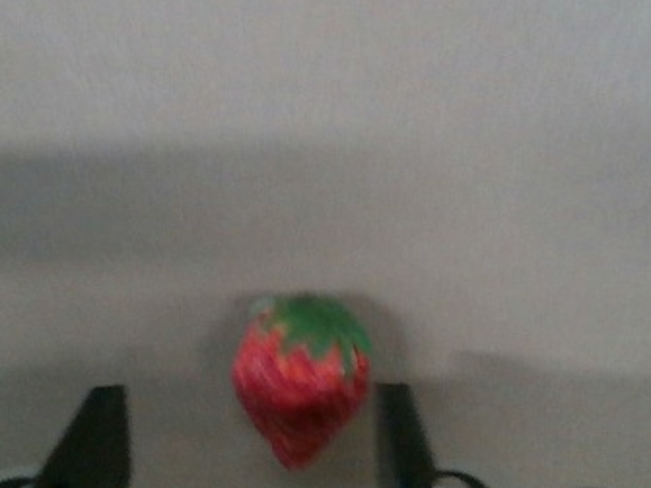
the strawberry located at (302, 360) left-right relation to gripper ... Right
